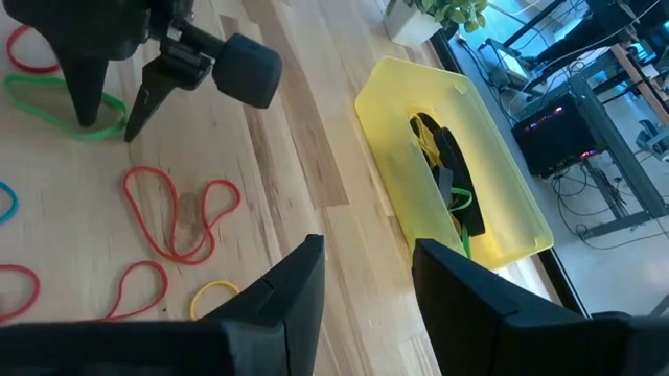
Q1. Between pixel (474, 90) and pixel (291, 315), which is further from where the shot was taken?
A1. pixel (474, 90)

Q2. Check whether pixel (586, 33) lies at a greater depth than pixel (466, 38).
A2. no

Q3. Can you tell how far pixel (578, 211) is from the camera? Round it. Say it as you would aloud.
A3. two hundred sixty-six centimetres

Q4. Depth to pixel (598, 62), please. Round it. Say it as you would aloud.
A4. two hundred fifty-four centimetres

Q5. How far is pixel (198, 123) from where the picture was taken? Round it. Say it as you would aloud.
A5. twenty-nine centimetres

